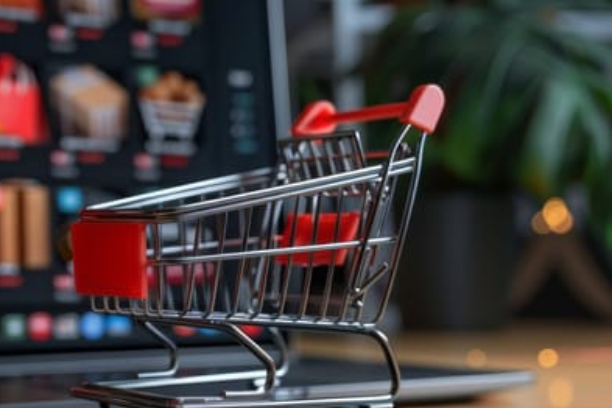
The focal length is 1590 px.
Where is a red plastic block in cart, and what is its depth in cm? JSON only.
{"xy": [318, 237], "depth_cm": 51.3}
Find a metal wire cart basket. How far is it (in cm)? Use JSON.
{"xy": [259, 263], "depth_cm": 50.2}
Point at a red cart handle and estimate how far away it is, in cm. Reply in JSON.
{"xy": [404, 112], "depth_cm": 49.1}
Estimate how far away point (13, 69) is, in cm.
73.1
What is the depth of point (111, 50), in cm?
75.5
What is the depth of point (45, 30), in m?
0.741
